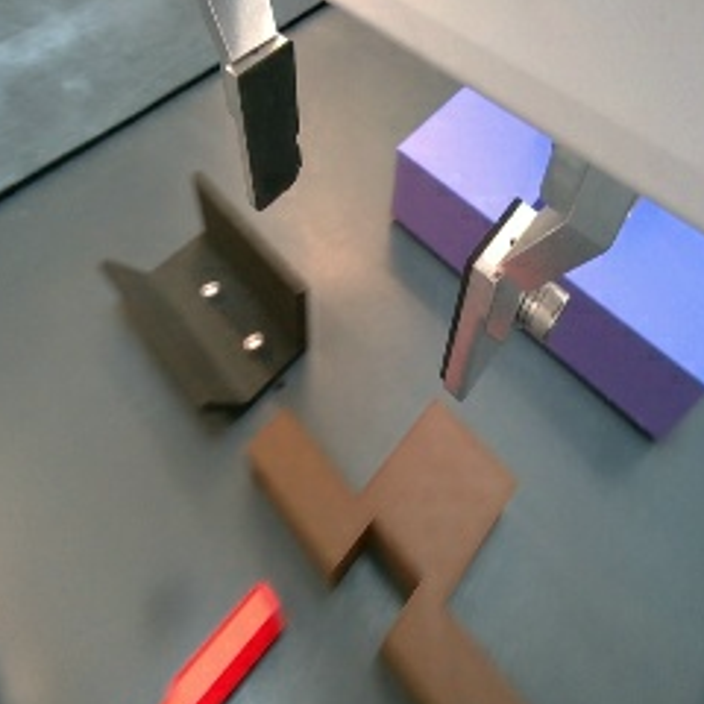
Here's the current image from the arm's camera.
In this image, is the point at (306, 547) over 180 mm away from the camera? yes
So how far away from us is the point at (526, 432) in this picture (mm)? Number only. 307
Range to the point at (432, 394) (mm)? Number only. 317
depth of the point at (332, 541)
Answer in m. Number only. 0.238
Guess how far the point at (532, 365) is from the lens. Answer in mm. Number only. 332
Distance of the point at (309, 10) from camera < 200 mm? no
